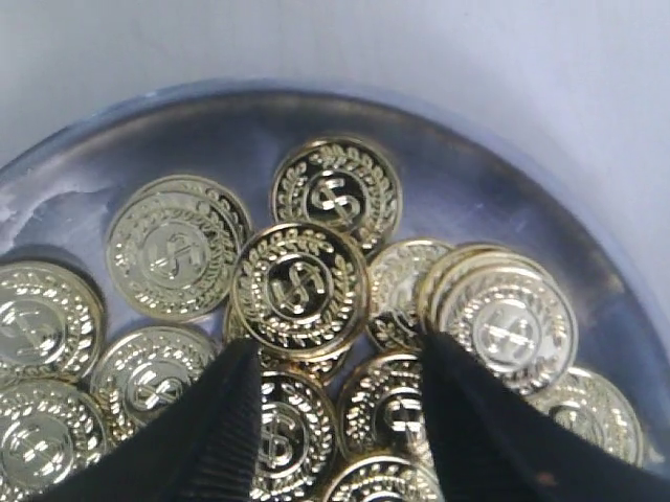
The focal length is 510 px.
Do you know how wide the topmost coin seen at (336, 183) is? That'd be about 2.3 centimetres.
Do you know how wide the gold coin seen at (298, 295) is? That'd be about 3.4 centimetres.
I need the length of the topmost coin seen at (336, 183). 3.3 centimetres.
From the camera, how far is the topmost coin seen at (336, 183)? I'd say 13.1 centimetres.
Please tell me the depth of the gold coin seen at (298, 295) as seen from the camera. 12.8 centimetres, roughly.
